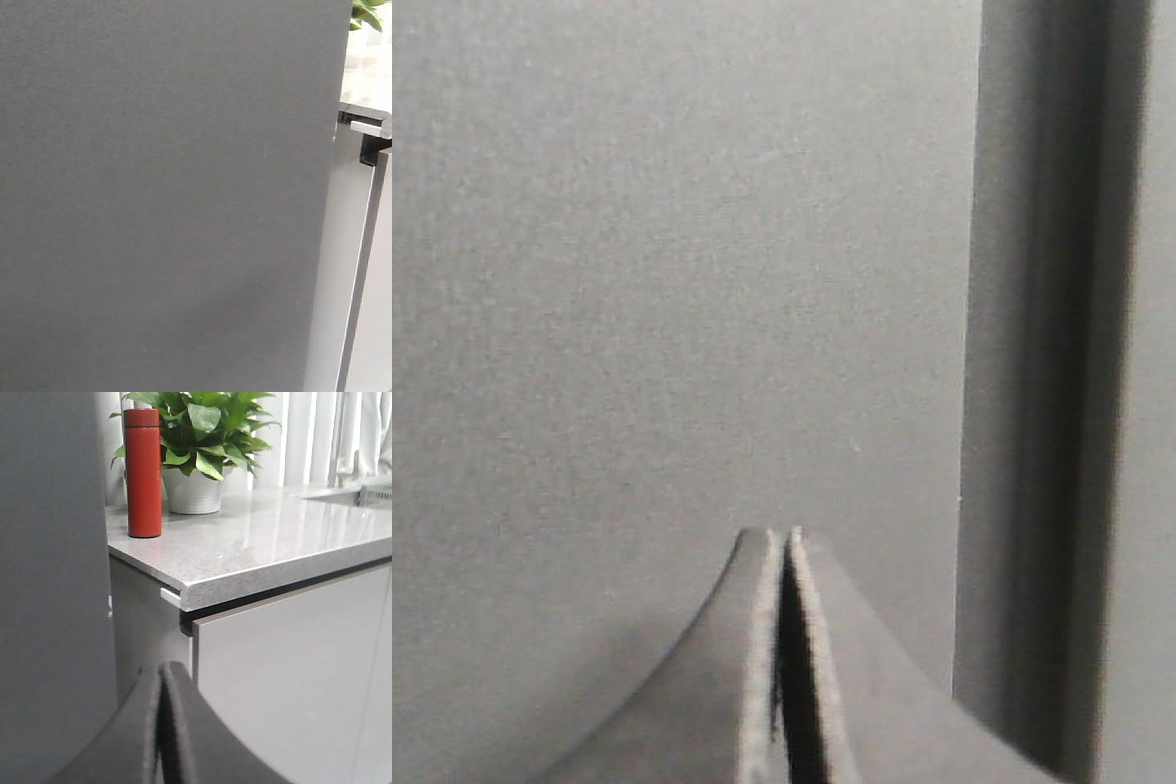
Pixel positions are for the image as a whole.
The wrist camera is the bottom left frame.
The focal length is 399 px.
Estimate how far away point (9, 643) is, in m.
0.431
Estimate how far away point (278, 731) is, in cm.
83.2
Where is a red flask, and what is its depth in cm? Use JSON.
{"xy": [143, 472], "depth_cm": 81.5}
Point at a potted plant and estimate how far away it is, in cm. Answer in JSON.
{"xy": [196, 441], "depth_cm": 93.8}
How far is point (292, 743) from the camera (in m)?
0.880
